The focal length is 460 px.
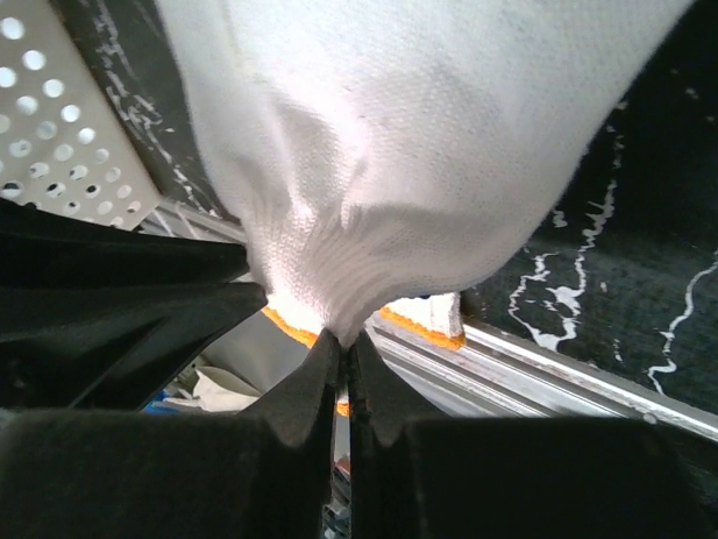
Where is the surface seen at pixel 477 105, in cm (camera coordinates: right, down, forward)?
(2.7, -3.7, 10.4)

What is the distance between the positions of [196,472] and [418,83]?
100 millimetres

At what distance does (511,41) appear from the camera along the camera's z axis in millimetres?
91

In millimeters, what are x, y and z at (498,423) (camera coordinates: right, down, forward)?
(10, 11, 33)

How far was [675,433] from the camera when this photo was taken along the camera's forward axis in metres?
0.160

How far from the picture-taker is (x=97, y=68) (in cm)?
23.5

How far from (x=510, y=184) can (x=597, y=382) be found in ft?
0.322

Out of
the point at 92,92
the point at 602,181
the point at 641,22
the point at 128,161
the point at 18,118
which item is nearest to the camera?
the point at 641,22

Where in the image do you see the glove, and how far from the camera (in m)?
(424,143), 0.117 m

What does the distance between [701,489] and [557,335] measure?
0.075m

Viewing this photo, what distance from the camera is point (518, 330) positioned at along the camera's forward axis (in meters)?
0.173

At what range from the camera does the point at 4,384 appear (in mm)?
137

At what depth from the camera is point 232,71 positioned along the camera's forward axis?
143 mm

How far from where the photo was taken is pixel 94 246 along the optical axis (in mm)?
149

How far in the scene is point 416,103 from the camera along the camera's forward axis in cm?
11.2

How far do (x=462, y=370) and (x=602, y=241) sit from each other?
124 millimetres

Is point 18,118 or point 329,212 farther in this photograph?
point 18,118

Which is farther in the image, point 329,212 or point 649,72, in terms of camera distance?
point 329,212
